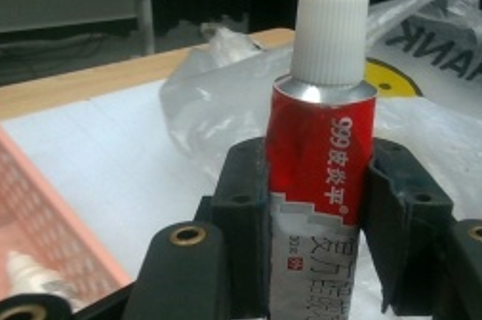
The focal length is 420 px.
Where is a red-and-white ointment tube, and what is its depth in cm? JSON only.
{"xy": [322, 100], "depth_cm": 7.9}
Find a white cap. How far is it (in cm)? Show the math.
Pixel: (328, 61)
Endpoints: (295, 36), (364, 40)
Span in pixels = √((364 − 295)² + (40 − 36)²) = 69 px
True span ≈ 1.3 cm
Distance = focal length × true span ÷ span in pixels = 420 × 1.3 ÷ 69 = 7.9 cm
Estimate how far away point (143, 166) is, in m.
0.36
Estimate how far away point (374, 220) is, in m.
0.10
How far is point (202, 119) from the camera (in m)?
0.27
